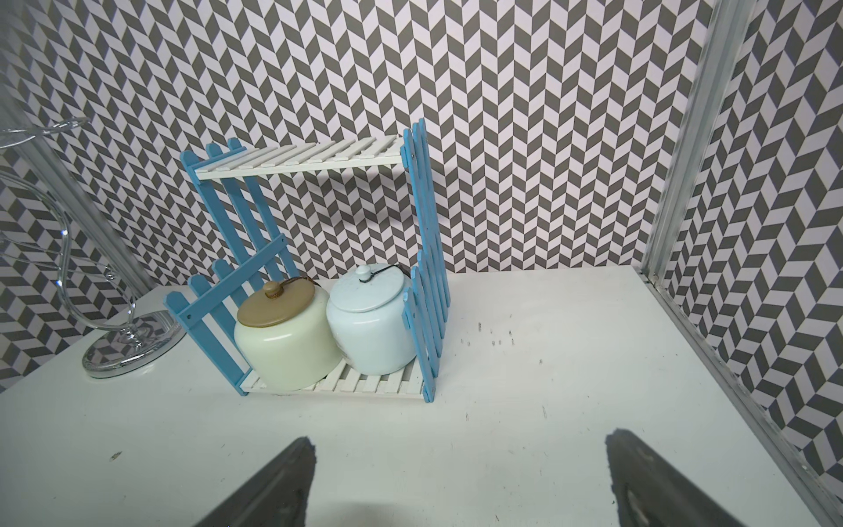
- What's the remaining forward stroke to the pale blue canister at (370,333)? Answer in cm.
= 23
- For alignment with the pale blue canister at (370,333), is a left correction of the hand required?
= Yes
- In order to align with the cream canister at (285,347), should the arm translate left or right?
= left
